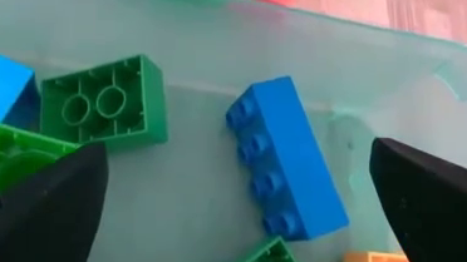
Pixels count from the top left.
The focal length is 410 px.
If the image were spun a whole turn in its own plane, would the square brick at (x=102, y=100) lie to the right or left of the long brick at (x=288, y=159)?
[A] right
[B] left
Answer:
[B]
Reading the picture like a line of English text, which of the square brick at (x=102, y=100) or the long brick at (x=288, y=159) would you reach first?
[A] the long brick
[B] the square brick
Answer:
[B]
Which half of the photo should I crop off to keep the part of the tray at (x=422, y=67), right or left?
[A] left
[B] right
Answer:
[A]
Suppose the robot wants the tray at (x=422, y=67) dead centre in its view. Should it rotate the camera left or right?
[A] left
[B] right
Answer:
[B]
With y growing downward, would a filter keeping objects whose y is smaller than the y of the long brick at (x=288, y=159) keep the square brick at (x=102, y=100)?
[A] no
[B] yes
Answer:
[B]
